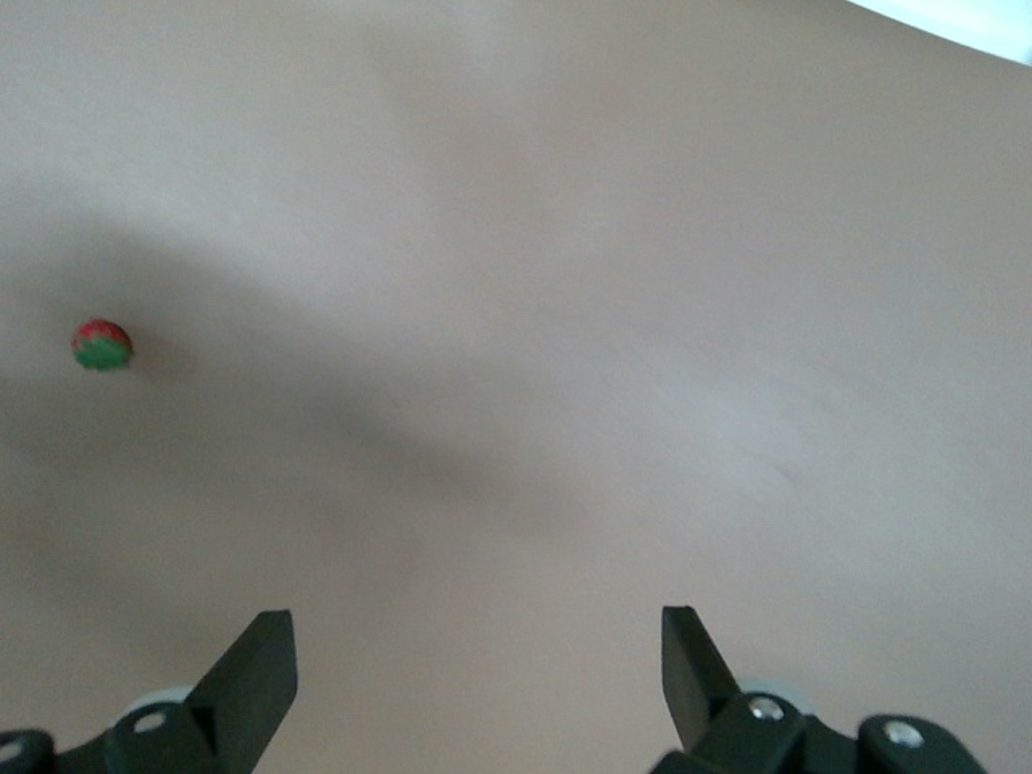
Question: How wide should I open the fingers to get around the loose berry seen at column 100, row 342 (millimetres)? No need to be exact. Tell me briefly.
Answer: Around 38 mm, I'd say.

